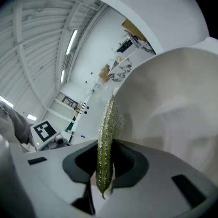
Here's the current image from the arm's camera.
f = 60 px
### Tell me by how much the surface at column 93, row 76 is farther from the camera than the scrubber seen at column 108, row 124. Give it in meters. Reply in plain English.
4.50 m more distance.

### Has the surface at column 61, row 64 got more than 5 m of space between it and the camera? True or false?
false

### Is the camera more than 2.2 m away from the surface at column 46, row 118? True or false?
true

